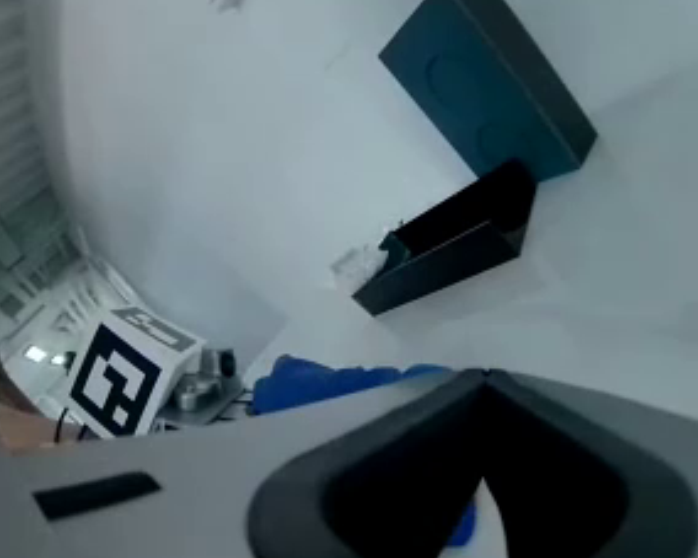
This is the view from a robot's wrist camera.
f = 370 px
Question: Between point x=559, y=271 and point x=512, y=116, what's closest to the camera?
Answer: point x=559, y=271

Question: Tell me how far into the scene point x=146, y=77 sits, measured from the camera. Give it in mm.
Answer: 959 mm

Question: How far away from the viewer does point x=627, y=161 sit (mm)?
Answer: 260 mm

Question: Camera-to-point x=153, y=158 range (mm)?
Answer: 1259 mm

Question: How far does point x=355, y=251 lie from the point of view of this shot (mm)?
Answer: 482 mm

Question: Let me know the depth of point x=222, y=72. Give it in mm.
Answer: 758 mm

